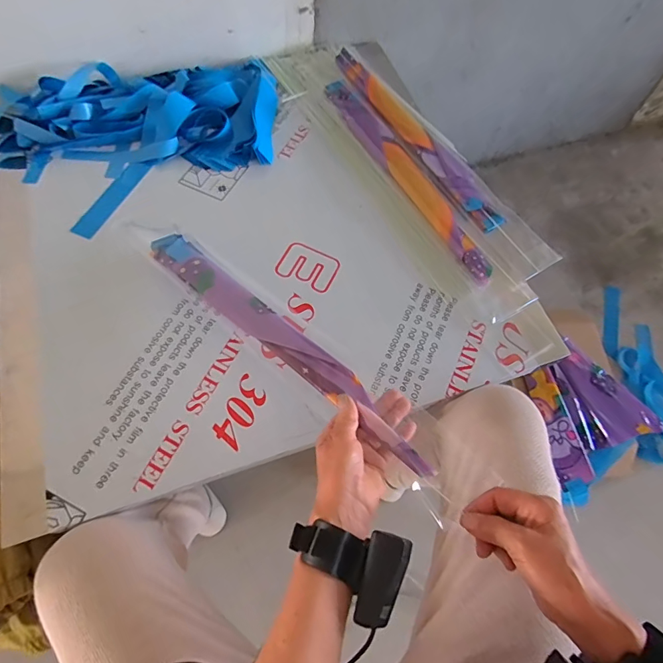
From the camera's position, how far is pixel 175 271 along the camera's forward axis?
0.59m

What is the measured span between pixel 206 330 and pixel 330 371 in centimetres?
22.0

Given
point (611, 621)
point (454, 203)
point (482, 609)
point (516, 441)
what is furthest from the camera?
point (454, 203)

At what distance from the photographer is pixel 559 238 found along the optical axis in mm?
1222

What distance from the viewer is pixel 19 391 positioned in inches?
21.38

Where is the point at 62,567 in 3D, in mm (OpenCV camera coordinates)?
(-283, 248, 425)

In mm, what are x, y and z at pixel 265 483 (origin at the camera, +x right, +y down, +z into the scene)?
(-152, 348, 930)

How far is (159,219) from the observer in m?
0.67

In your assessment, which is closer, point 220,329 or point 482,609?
point 482,609

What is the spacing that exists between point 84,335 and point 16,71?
65.9cm

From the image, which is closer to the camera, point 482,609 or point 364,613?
point 364,613

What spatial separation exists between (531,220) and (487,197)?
2.180 ft

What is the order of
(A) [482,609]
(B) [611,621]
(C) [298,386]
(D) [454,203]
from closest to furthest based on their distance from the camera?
(B) [611,621] < (A) [482,609] < (C) [298,386] < (D) [454,203]

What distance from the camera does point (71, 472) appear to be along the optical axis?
0.50 m

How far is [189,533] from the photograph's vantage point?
67.2 centimetres

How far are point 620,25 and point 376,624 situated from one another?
1.45 meters

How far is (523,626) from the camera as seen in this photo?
39.5 centimetres

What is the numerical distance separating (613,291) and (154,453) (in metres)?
1.22

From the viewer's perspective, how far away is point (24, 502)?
1.583ft

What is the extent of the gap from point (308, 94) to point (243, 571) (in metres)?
0.99

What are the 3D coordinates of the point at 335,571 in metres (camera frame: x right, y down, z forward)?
(0.003, 0.199, 0.337)

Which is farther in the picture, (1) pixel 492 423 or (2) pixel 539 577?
(1) pixel 492 423

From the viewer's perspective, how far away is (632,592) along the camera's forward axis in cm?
99.5
